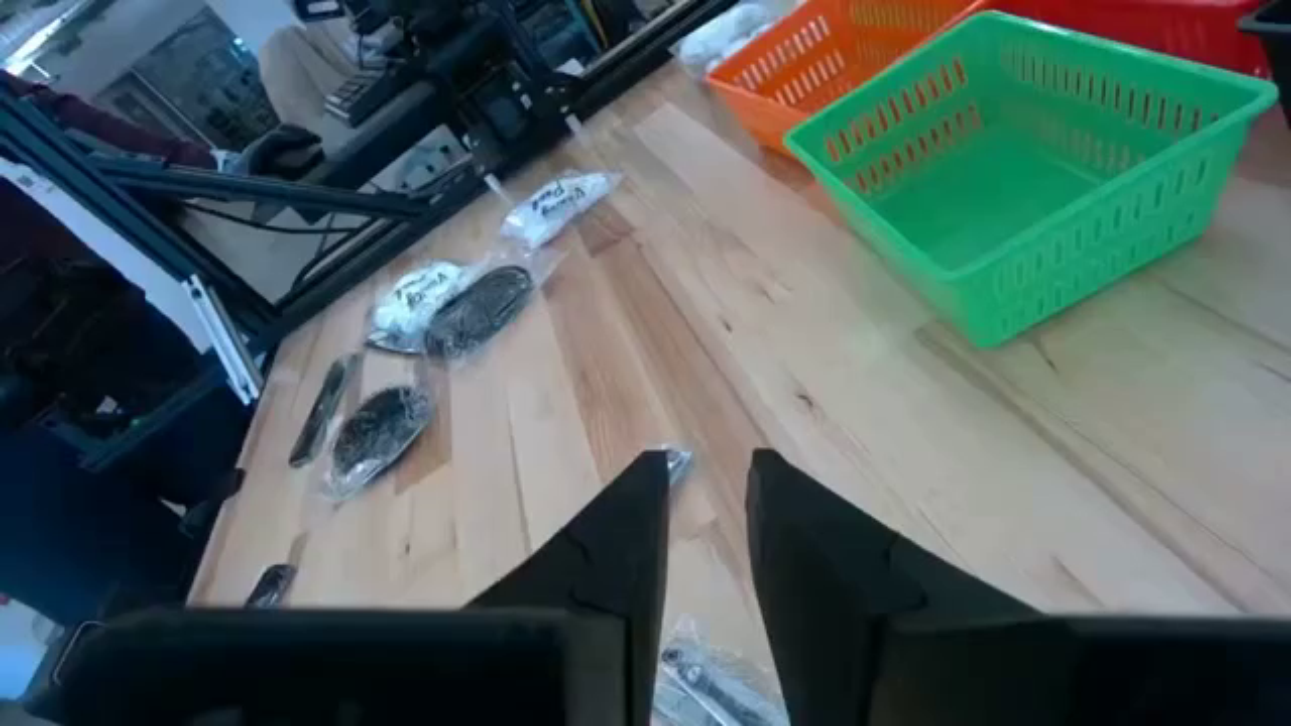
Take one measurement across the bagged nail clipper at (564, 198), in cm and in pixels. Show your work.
Real size ≈ 8.8 cm
Opposite edges: (513, 239), (595, 174)
Size in the image = √((595 - 513)² + (239 - 174)²) = 105 px
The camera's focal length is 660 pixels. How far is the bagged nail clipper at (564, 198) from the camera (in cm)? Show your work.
Depth = focal length × real size / size in the image = 660 × 8.8 / 105 = 55.3 cm
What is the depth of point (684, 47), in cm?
56.0
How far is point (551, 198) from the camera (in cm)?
54.8
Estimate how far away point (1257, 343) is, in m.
0.21
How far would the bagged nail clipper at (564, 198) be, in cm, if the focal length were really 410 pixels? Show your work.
Depth = focal length × real size / size in the image = 410 × 8.8 / 105 = 34.4 cm
